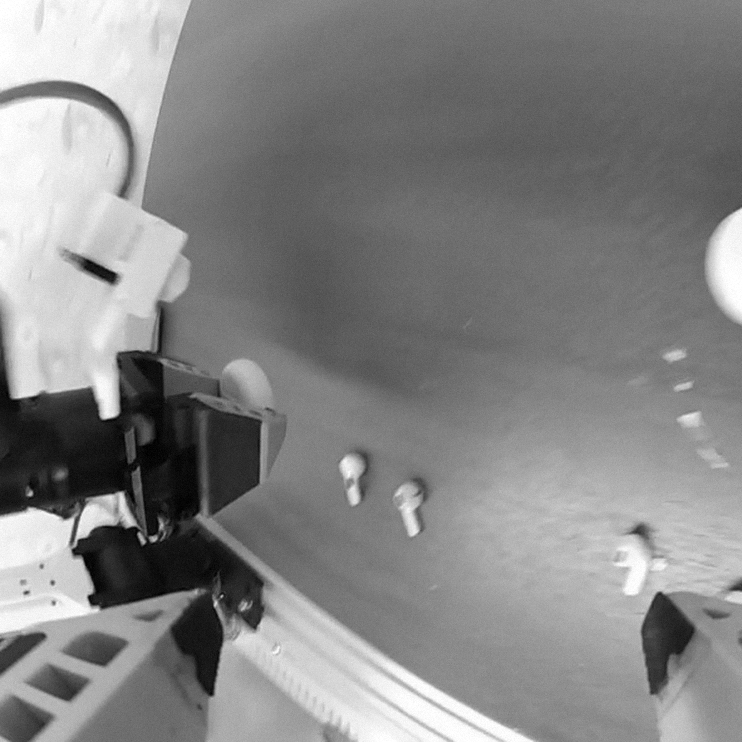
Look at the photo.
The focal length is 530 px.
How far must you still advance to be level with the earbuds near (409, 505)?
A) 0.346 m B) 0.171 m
B
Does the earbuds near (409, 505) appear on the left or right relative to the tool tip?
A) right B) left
B
